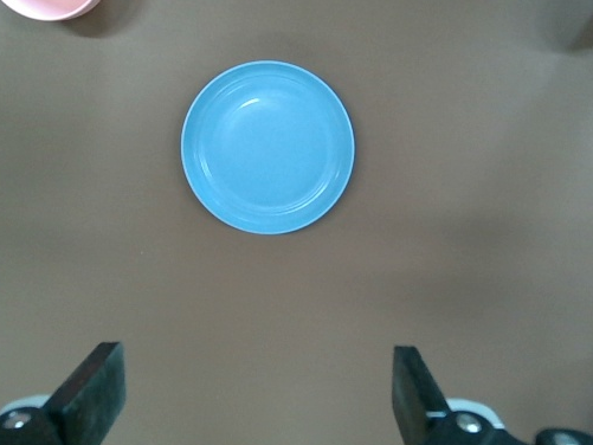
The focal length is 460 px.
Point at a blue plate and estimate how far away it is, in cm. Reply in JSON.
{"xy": [268, 131], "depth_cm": 54.2}
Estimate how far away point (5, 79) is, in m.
0.544
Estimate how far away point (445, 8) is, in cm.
51.8
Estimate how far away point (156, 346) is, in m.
0.601
